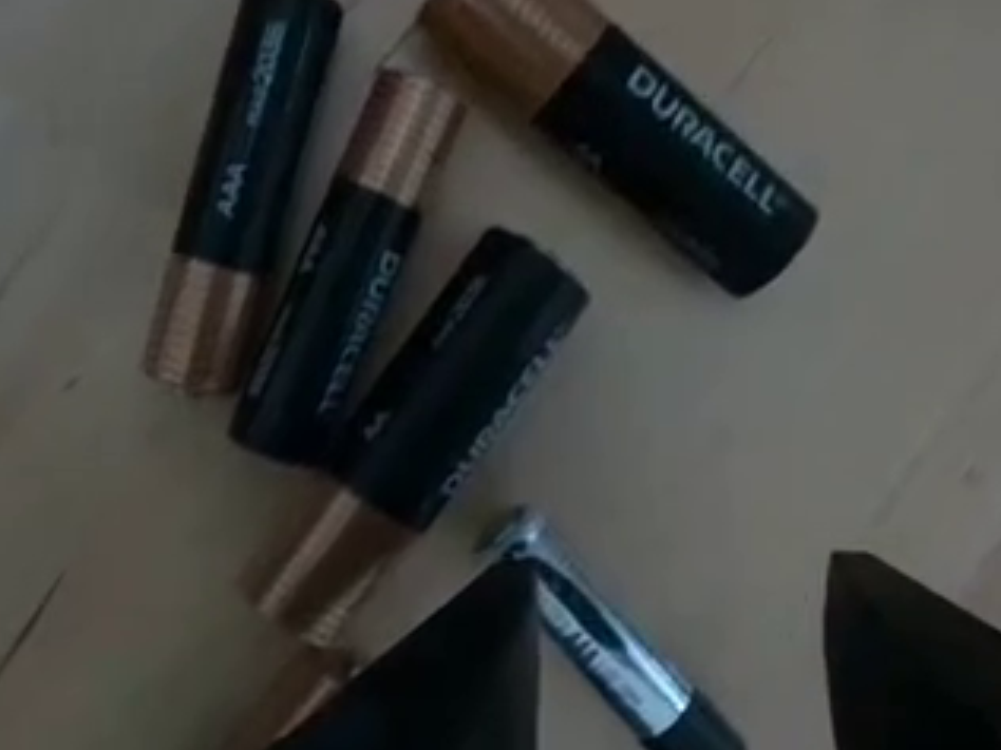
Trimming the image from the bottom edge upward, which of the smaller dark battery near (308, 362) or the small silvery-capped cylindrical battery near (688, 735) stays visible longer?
the smaller dark battery

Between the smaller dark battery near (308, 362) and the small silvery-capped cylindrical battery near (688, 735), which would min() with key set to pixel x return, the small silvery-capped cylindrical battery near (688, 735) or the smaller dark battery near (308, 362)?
the smaller dark battery

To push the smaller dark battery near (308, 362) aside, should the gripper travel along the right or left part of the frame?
left

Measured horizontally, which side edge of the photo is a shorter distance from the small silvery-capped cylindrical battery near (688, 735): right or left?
right

